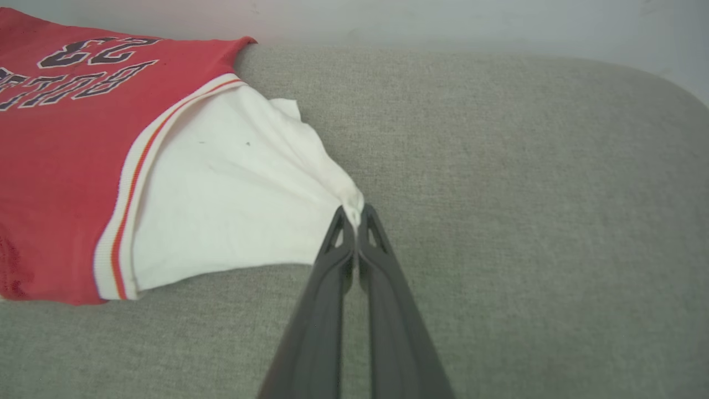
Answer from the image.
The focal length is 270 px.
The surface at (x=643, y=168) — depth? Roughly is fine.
19 centimeters
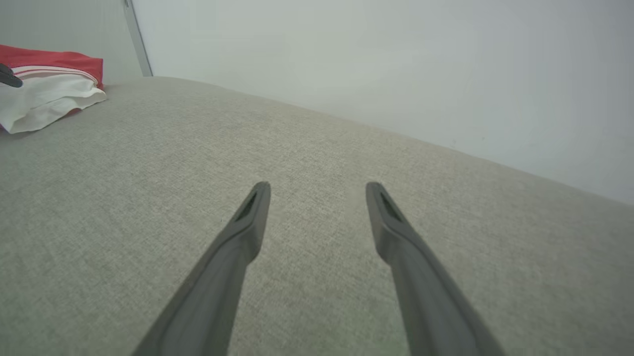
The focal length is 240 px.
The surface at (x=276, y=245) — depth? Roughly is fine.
15 centimeters
